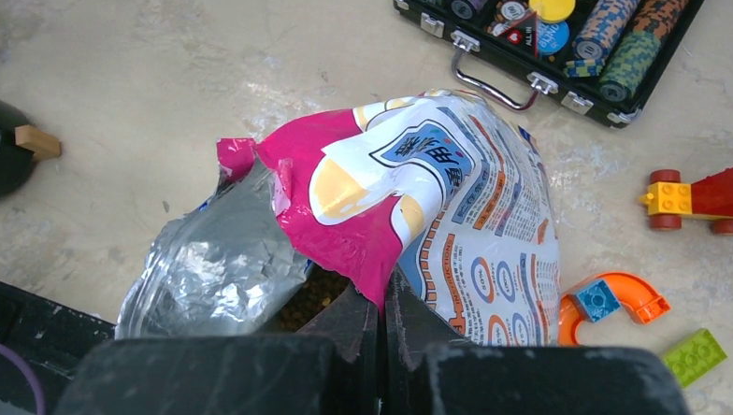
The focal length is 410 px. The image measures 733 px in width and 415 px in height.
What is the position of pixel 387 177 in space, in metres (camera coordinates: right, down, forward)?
(0.008, -0.011, 0.146)

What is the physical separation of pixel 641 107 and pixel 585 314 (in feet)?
0.732

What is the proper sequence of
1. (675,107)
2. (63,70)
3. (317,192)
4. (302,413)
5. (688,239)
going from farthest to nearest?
(63,70), (675,107), (688,239), (317,192), (302,413)

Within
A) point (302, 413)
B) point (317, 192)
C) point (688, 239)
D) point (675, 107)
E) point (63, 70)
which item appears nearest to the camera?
point (302, 413)

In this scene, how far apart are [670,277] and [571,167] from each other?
15.3cm

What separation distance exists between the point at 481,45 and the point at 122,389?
472 millimetres

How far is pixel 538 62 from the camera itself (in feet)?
1.383

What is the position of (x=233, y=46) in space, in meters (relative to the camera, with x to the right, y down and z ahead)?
(-0.162, -0.196, 0.507)

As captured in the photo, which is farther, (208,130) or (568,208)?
(208,130)

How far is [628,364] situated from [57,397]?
1.869ft

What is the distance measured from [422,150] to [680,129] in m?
0.434

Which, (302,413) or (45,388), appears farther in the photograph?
(45,388)

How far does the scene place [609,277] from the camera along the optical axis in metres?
0.404

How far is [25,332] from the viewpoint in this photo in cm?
45.9

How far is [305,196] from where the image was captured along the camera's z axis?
144mm

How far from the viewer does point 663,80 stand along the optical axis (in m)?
0.447

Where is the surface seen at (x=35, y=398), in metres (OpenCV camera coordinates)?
(-0.350, 0.203, 0.437)

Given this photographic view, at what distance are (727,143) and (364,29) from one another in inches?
16.99

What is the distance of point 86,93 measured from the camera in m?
0.514

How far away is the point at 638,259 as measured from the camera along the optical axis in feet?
1.354

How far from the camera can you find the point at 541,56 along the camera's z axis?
446 millimetres

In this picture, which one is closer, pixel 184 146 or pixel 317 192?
pixel 317 192

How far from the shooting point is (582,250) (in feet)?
1.379
